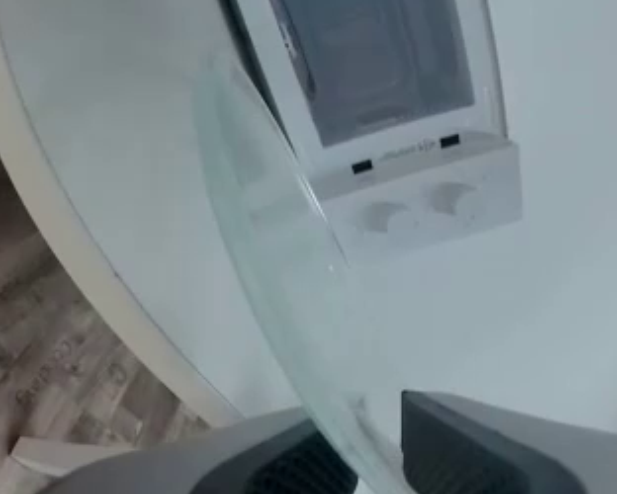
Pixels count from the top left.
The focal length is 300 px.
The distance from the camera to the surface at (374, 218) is 320 mm.
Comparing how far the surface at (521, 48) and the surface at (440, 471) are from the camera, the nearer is the surface at (440, 471).
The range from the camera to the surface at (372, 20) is 254 mm.
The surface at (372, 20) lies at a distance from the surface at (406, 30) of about 35 mm.
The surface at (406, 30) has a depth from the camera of 253 mm.
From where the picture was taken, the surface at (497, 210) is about 294 mm away.
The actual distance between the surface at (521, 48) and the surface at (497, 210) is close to 190 mm.
